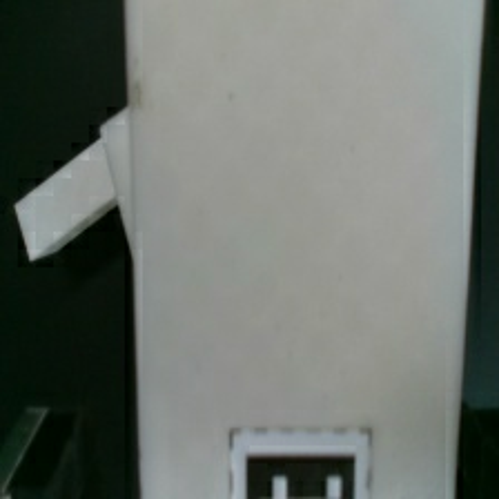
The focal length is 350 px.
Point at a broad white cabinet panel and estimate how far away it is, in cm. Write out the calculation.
Position in the image: (290, 223)
Edges: (132, 249), (468, 249)
Size in pixels = 468 - 132 = 336 px
Actual size ≈ 5.6 cm
Depth = focal length · actual size / size in pixels = 350 · 5.6 / 336 = 5.8 cm
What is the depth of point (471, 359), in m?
0.243
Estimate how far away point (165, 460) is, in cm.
6.2
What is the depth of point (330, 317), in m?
0.061
